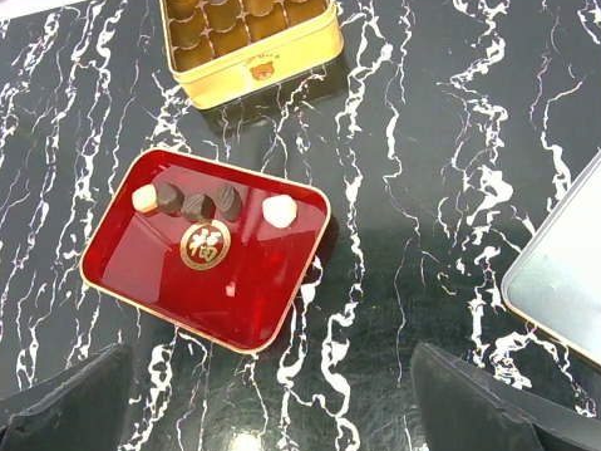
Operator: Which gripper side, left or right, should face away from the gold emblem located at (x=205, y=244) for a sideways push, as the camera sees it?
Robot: right
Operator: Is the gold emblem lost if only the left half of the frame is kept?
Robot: no
